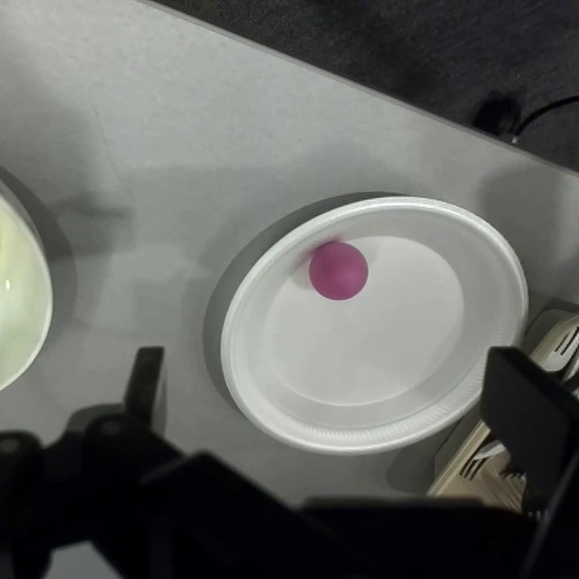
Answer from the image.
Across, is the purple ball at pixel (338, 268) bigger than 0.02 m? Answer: yes
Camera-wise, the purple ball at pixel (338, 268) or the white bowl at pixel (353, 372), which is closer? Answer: purple ball
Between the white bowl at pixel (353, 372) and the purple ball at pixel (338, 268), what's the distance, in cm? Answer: 12.2
